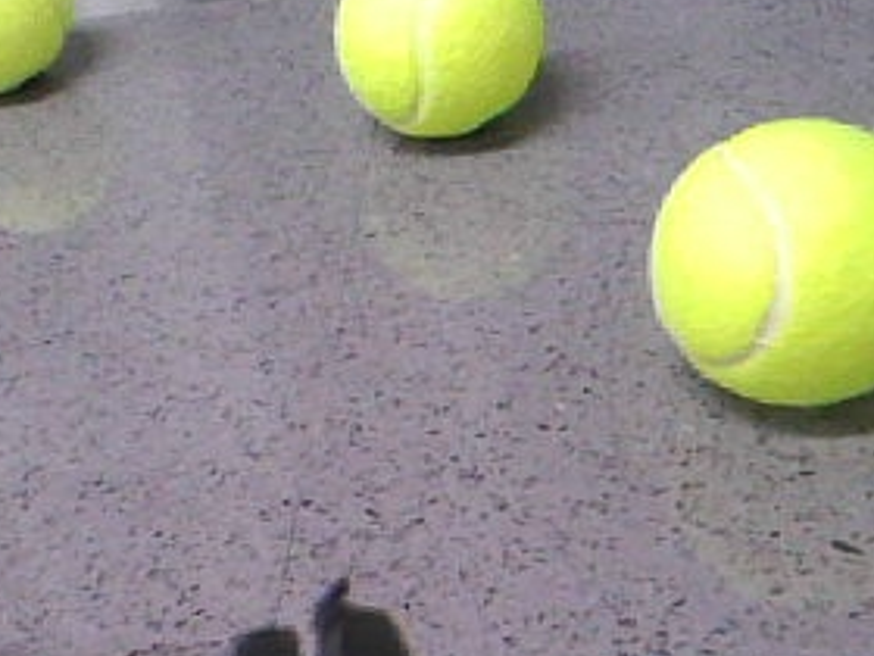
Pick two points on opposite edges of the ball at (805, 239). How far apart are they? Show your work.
Real size ~ 6.4 cm
Edge pixels: (805, 120), (805, 404)
Size in the image = 404 - 120 = 284 px
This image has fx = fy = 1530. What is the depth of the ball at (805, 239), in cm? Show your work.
Distance from the camera = focal length * real size / size in the image = 1530 * 6.4 / 284 = 34.5 cm
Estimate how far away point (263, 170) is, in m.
0.524
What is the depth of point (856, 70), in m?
0.502
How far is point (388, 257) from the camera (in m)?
0.460
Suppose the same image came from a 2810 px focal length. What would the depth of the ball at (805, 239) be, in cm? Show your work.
Distance from the camera = focal length * real size / size in the image = 2810 * 6.4 / 284 = 63.3 cm
